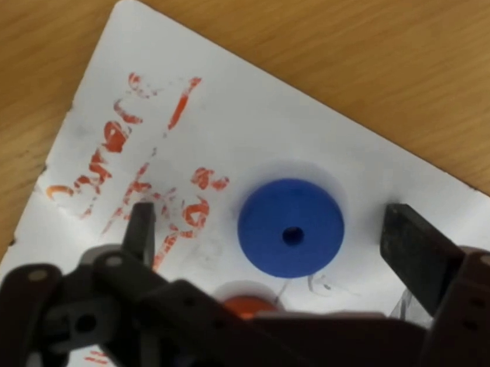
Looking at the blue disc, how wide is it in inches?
approx. 1.5 inches
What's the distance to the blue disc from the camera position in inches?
approx. 6.3 inches
